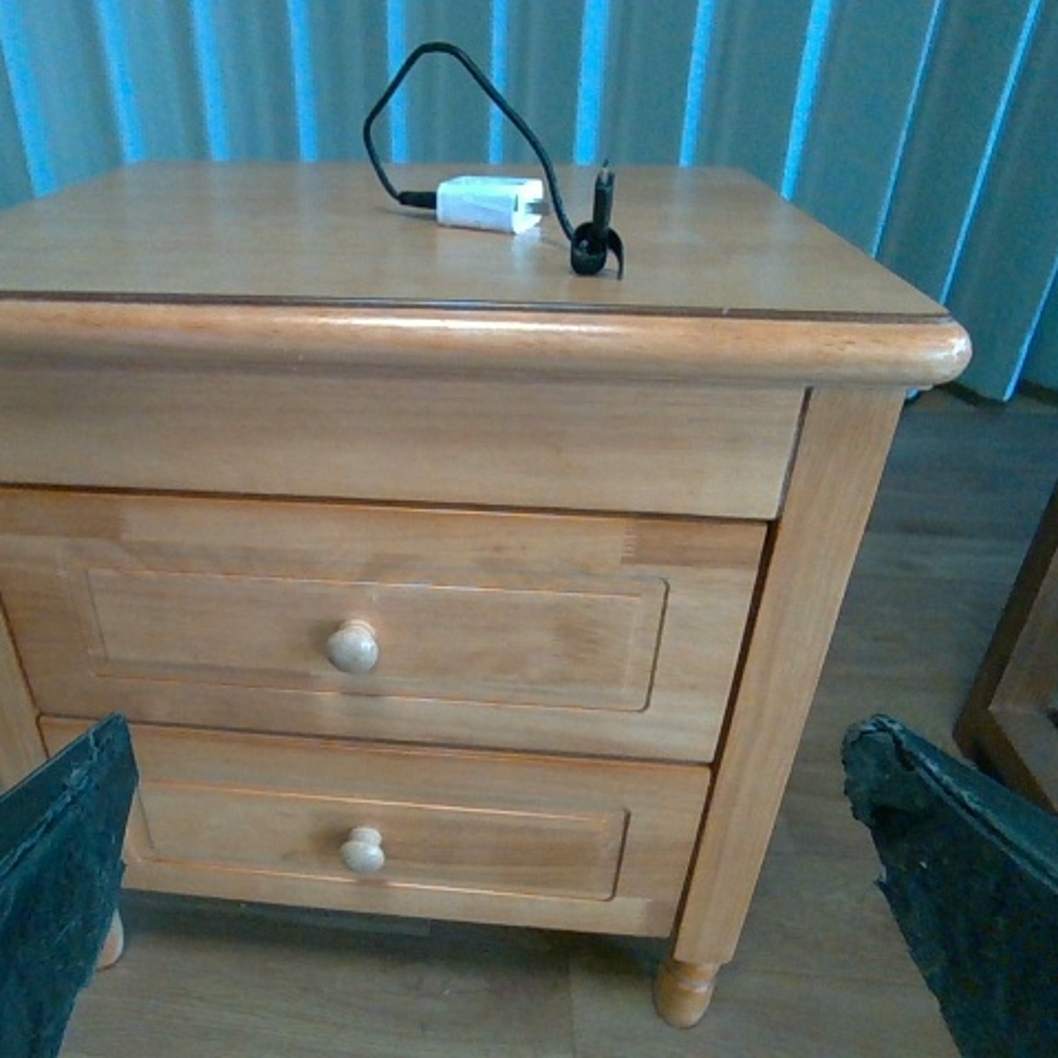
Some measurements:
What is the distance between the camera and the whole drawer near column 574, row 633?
That's 438 mm.

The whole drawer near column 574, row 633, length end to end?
Roughly 382 mm at its longest.

